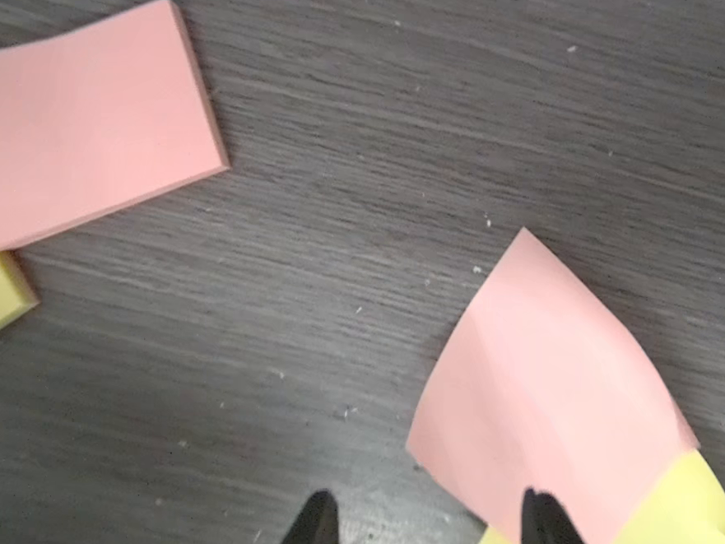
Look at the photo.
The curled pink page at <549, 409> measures 0.08 m across.
